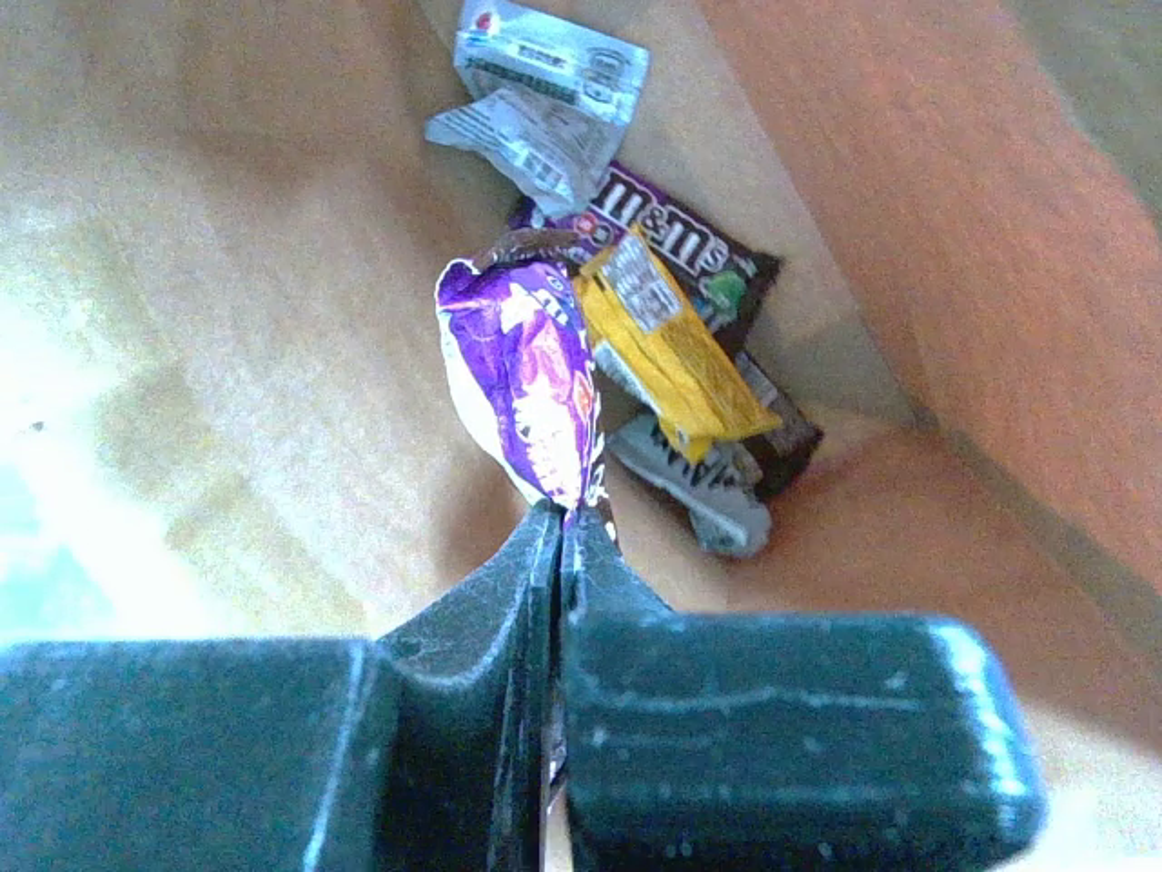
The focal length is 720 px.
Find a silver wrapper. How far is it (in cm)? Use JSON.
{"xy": [541, 91], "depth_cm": 33.6}
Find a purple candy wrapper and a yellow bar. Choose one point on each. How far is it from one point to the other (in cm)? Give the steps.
Purple candy wrapper: pixel (523, 378), depth ≈ 13.7 cm
Yellow bar: pixel (676, 355), depth ≈ 32.2 cm
Difference in the image plane ≈ 5.6 cm
Depth difference = 32.2 - 13.7 = 18.5 cm
Distance = √(difference in the image plane² + depth difference²) = √(5.6² + 18.5²) = 19.3 cm
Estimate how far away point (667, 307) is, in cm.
32.6
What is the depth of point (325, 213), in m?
0.262
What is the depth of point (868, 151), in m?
0.265
